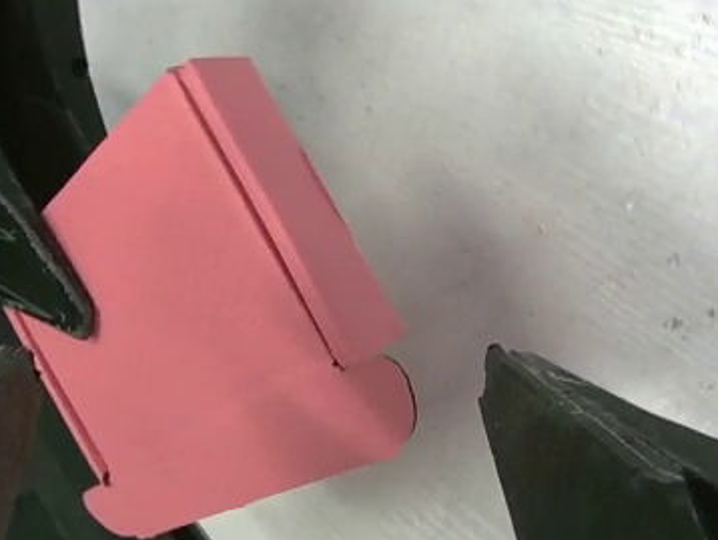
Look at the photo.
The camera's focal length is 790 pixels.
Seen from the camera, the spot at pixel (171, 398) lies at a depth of 21.5 centimetres.
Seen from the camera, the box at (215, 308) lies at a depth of 19.3 centimetres.
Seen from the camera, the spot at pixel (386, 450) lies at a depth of 17.6 centimetres.
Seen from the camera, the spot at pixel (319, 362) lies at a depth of 17.8 centimetres.
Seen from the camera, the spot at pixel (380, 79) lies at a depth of 30.0 centimetres.
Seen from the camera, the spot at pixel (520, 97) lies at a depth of 26.7 centimetres.
